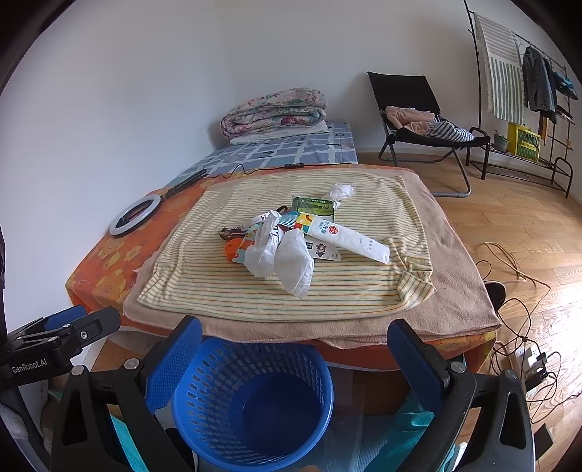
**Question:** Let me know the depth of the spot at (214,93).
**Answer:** 52.7 inches

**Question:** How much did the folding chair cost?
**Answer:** The photo can't tell.

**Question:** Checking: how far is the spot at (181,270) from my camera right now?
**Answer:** 15.2 inches

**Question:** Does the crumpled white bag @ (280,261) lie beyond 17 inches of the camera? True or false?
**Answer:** false

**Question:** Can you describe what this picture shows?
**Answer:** A gripper's dark jaws reach over a blue basket beside a low cloth-covered surface with crumpled white items and packages on it, in a room with a wooden floor, a black folding chair and a clothes rack.

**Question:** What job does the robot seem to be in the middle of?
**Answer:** Possibly clearing items into a basket.

